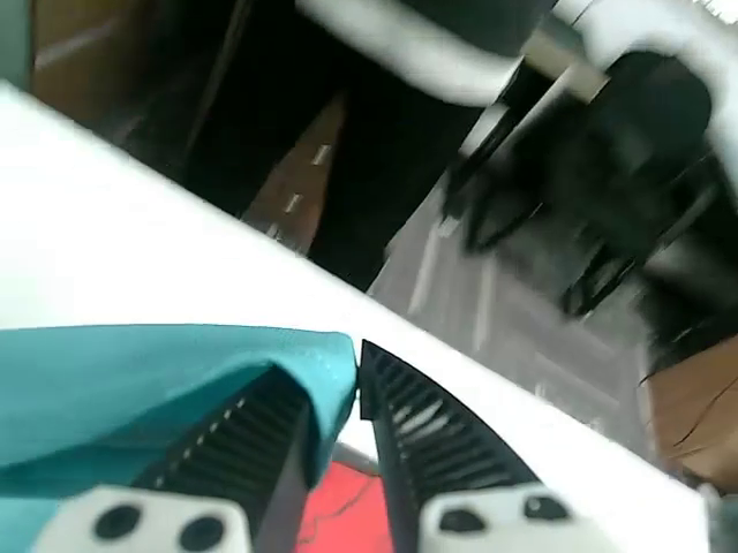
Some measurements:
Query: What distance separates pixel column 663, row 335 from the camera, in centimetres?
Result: ~213 cm
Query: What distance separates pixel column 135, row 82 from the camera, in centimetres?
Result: ~164 cm
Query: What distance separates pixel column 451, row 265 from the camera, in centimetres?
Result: ~177 cm
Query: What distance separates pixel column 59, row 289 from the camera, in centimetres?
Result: ~37 cm
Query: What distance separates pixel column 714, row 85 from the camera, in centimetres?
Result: ~159 cm
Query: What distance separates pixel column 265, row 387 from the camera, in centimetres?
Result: ~12 cm
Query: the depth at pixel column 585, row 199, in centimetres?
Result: ~161 cm
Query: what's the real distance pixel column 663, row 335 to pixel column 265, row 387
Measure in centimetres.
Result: ~235 cm
